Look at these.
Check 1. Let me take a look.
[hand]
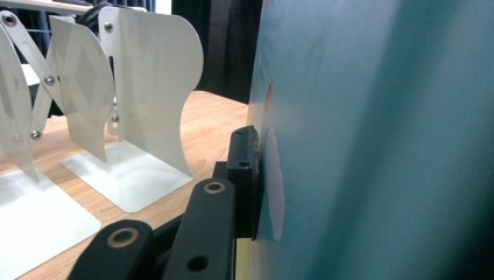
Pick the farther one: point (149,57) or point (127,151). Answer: Point (127,151) is further.
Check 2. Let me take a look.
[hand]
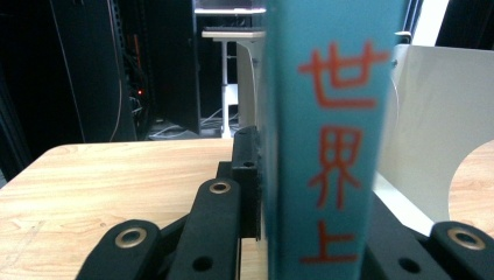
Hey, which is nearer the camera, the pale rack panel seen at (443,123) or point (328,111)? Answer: Pretty sure it's point (328,111).
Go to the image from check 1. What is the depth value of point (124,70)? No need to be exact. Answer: 32 cm, roughly.
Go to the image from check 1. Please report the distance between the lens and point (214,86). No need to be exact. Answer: About 160 cm.
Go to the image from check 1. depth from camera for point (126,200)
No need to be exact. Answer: It's about 25 cm away.
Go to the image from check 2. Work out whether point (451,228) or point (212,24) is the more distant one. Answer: Point (212,24).
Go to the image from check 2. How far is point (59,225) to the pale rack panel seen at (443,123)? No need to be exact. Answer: Best guess: 40 cm.
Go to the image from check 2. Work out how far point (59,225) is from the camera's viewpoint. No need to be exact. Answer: I'd say 25 cm.
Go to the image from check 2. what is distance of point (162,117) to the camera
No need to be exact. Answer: Roughly 200 cm.
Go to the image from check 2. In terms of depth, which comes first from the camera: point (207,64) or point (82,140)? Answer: Point (82,140) is in front.
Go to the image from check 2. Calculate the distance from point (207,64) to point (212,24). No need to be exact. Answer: About 31 cm apart.
